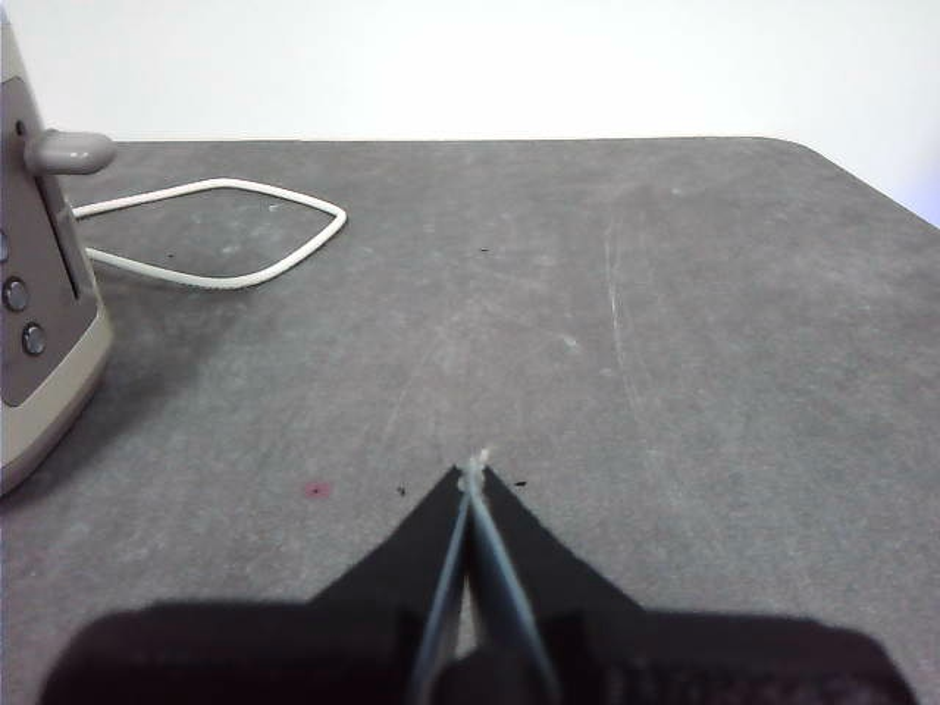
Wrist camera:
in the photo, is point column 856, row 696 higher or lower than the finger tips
Lower

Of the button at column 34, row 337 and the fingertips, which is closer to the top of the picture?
The button at column 34, row 337

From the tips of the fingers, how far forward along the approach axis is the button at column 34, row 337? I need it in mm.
Approx. 138 millimetres

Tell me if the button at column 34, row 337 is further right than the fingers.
No

